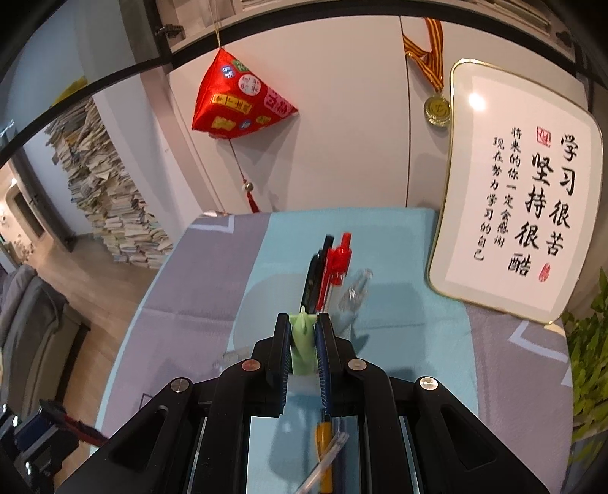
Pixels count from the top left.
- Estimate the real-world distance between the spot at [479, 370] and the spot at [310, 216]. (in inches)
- 12 inches
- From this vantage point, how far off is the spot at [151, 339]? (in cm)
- About 25 centimeters from the camera.
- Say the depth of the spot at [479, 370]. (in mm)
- Maybe 155 millimeters.
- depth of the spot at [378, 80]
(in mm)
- That's 328 millimeters.
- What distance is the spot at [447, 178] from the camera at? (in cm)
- Close to 17 centimeters.
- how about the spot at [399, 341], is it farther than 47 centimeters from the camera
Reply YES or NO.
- NO
